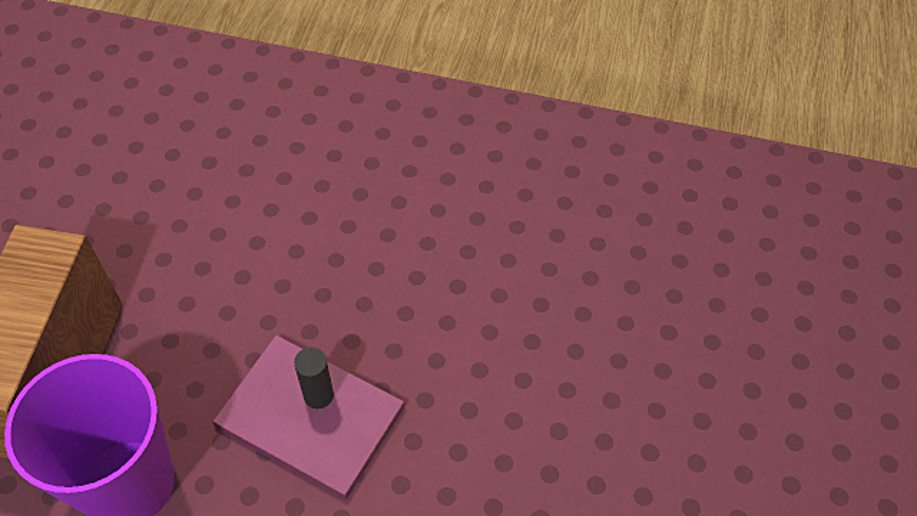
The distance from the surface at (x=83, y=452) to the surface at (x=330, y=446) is 14.9cm.
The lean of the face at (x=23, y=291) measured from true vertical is 90 deg.
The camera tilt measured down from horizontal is 58 deg.
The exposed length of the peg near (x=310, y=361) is 4.8cm.
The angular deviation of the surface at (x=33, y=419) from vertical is 7 deg.
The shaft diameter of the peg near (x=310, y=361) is 1.9cm.
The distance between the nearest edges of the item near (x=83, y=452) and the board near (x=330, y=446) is 3.2cm.
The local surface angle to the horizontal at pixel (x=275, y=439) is 0 deg.
